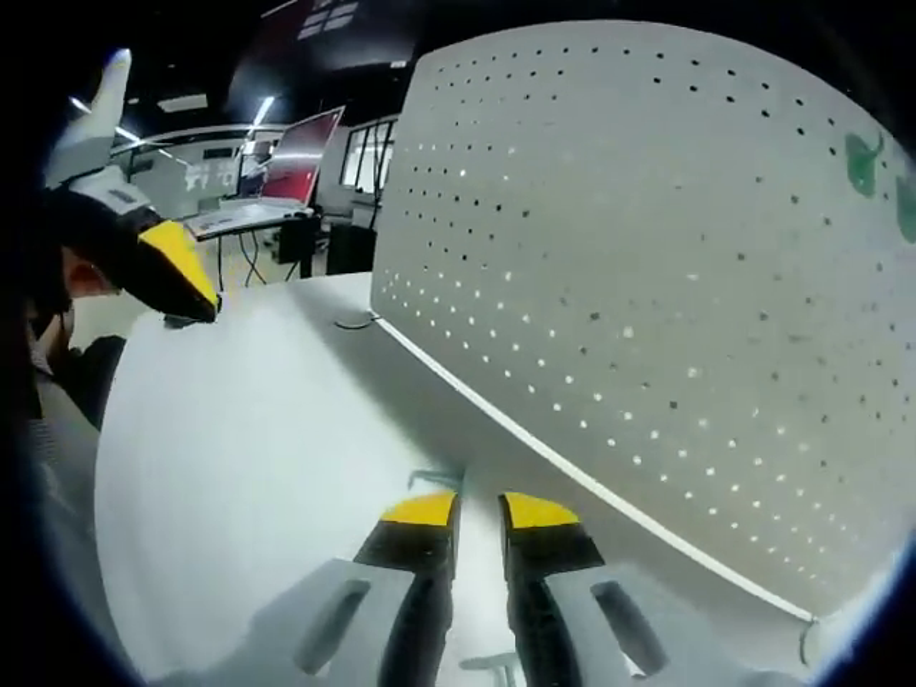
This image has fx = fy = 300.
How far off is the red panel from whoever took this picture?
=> 518 millimetres
